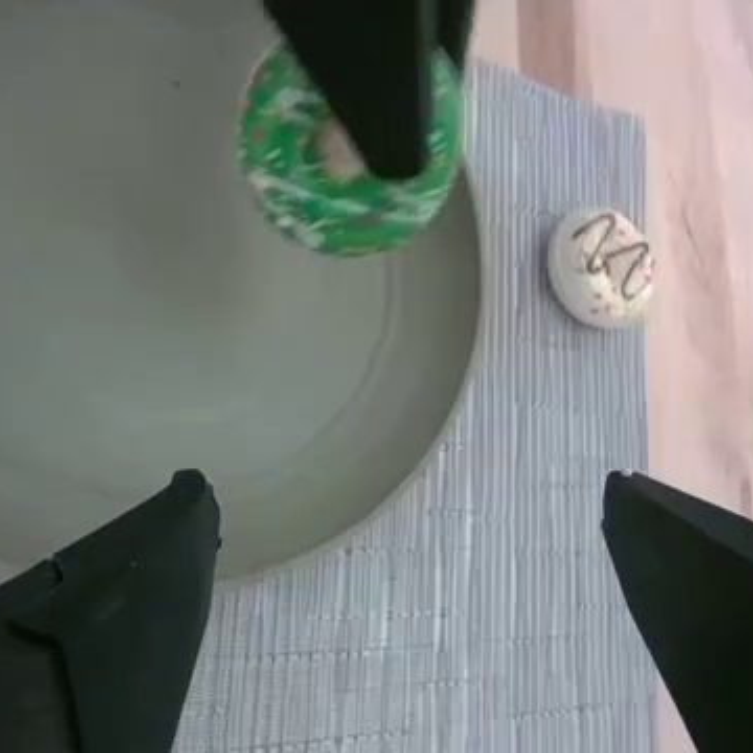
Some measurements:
<question>Would getting the green donut at (358, 216) to the small tan donut at (601, 254) involve moving it closer to the camera or farther from the camera?
(a) closer
(b) farther</question>
<answer>b</answer>
<question>Which lateral side of the small tan donut at (601, 254), as seen in the photo, are the fingertips on?
(a) left
(b) right</question>
<answer>a</answer>
<question>To get to the small tan donut at (601, 254) in this view, which way must the green donut at (358, 216) slide, left or right?
(a) right
(b) left</question>
<answer>a</answer>
